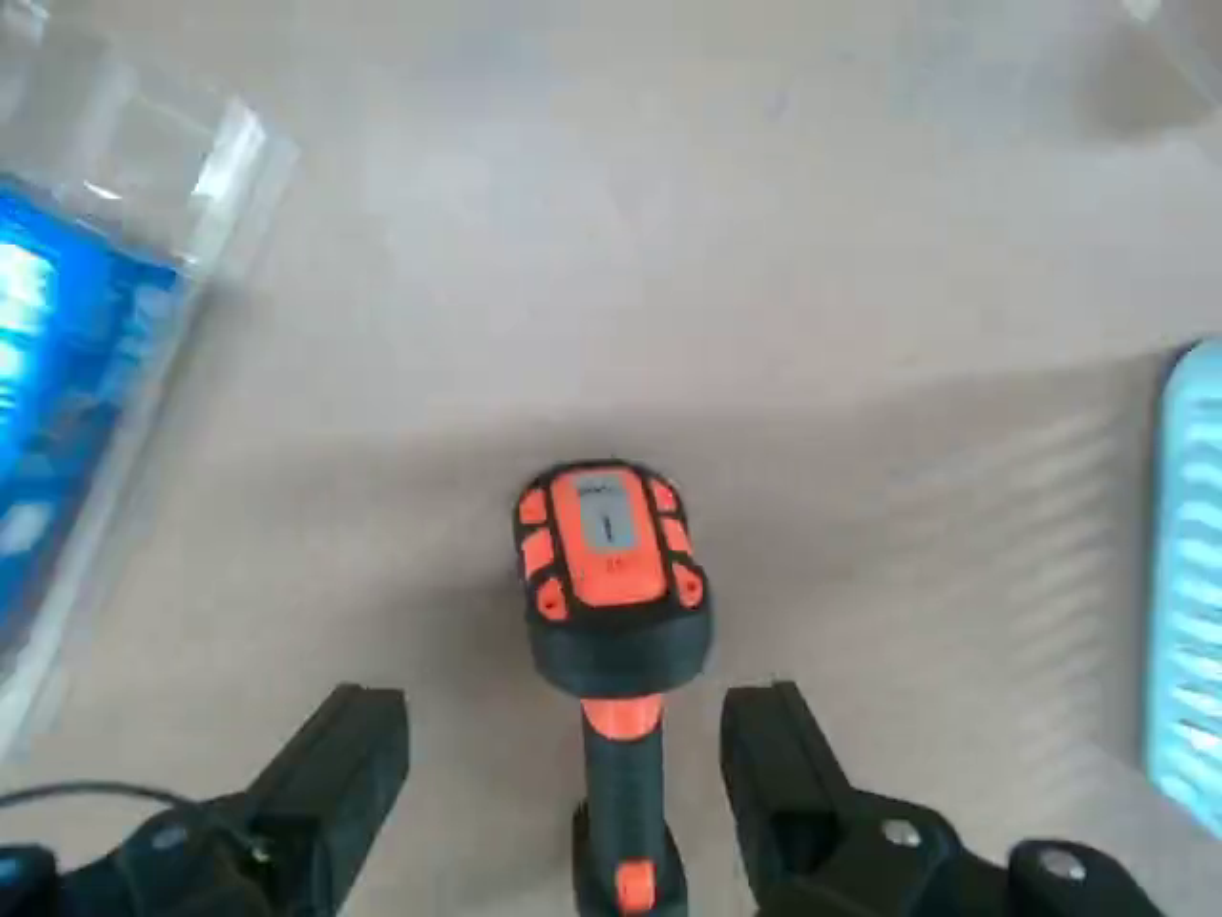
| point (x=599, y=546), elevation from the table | 2 inches. |
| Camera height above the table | 13 inches. |
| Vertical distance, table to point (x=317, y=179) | 0 inches. |
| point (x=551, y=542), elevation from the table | 2 inches. |
